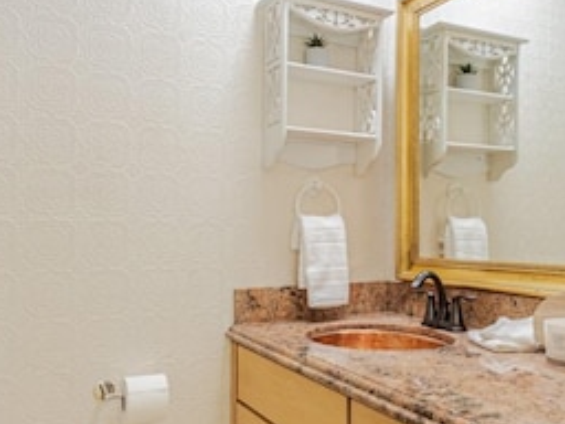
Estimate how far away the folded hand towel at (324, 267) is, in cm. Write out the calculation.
Endpoints: (321, 215), (326, 308)
Real size ≈ 27.6 cm
Apparent size = sqrt((326 - 321)^2 + (308 - 215)^2) = 93 px
Focal length ≈ 600 px
Distance = focal length * real size / apparent size = 600 * 27.6 / 93 = 178.1 cm
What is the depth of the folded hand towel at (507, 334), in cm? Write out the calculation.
Endpoints: (467, 335), (535, 334)
Real size ≈ 15.8 cm
Apparent size = sqrt((535 - 467)^2 + (335 - 334)^2) = 68 px
Distance = focal length * real size / apparent size = 600 * 15.8 / 68 = 139.4 cm
